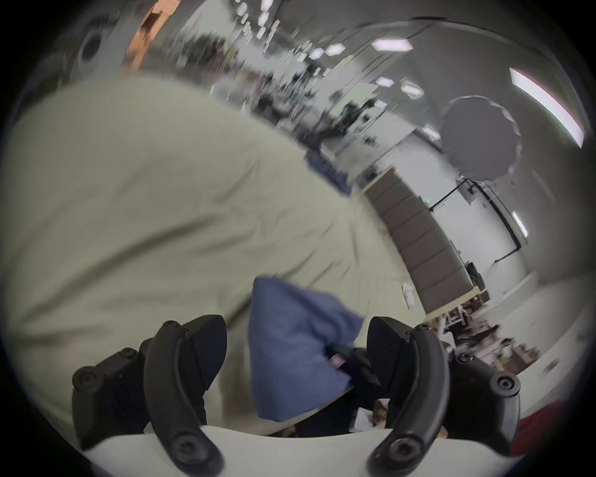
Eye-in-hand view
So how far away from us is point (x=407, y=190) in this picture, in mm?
It's about 1146 mm away.
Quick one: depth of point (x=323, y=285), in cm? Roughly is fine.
About 33 cm from the camera.
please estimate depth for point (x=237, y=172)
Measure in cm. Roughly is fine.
Somewhere near 35 cm.
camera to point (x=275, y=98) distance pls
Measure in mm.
I'd estimate 3020 mm.
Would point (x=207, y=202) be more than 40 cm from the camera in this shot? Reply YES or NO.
NO
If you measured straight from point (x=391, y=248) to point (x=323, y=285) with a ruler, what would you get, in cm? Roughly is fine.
Somewhere around 80 cm.
